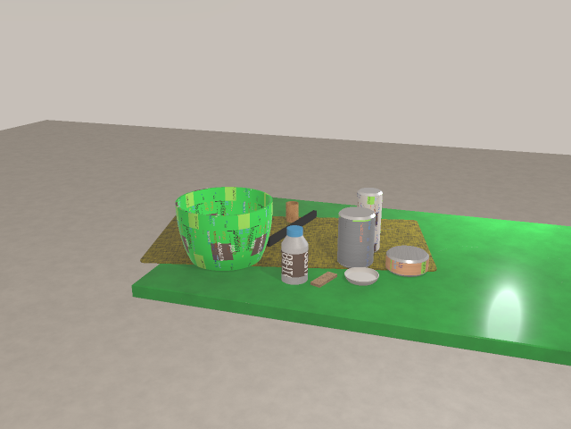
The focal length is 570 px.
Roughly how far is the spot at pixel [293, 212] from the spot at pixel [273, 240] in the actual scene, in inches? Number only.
6

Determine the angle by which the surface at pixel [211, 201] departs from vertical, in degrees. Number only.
4

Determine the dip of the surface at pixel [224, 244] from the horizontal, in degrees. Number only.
80

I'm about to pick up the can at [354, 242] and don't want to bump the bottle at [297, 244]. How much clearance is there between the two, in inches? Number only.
3

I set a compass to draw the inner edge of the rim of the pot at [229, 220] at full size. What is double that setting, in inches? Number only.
7

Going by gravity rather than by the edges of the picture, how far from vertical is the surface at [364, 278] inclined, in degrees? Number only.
84

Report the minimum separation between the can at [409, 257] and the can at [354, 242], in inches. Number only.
1

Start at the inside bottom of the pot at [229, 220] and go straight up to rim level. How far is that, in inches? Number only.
5

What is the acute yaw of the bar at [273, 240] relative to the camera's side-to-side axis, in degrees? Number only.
60

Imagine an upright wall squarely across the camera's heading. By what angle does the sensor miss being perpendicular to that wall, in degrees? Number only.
71

